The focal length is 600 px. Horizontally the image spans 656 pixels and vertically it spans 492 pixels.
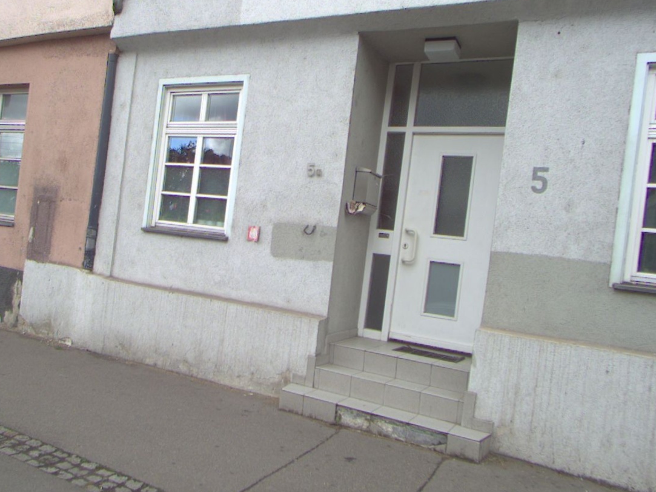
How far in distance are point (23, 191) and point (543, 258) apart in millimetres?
6113

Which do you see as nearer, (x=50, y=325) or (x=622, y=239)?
(x=622, y=239)

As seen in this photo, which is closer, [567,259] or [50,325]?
[567,259]

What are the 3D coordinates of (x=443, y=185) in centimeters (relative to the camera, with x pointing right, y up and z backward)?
(116, 60, -643)

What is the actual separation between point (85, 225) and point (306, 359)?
129 inches

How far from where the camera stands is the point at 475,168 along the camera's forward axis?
621cm

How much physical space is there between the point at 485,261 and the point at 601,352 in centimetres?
161

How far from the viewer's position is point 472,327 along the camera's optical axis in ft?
20.1

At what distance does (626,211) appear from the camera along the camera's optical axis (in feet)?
16.0

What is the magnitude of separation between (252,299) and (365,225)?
1397 millimetres

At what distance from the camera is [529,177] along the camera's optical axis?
515 centimetres

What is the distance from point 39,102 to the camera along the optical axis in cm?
730

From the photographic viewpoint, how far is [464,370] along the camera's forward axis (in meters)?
5.72

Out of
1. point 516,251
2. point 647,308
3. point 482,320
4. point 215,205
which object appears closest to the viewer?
point 647,308

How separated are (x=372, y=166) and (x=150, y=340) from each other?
297cm

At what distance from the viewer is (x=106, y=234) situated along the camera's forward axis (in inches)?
269

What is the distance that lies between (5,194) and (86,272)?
6.86 feet

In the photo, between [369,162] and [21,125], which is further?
[21,125]

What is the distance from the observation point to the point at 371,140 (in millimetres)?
6290

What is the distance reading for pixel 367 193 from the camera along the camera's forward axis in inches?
234

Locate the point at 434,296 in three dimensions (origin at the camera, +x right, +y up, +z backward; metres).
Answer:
(1.05, -0.49, -6.29)

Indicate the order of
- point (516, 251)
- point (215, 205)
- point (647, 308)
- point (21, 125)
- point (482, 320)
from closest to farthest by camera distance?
point (647, 308) < point (516, 251) < point (482, 320) < point (215, 205) < point (21, 125)

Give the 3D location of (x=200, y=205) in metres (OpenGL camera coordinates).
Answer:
(-1.43, 0.44, -6.60)
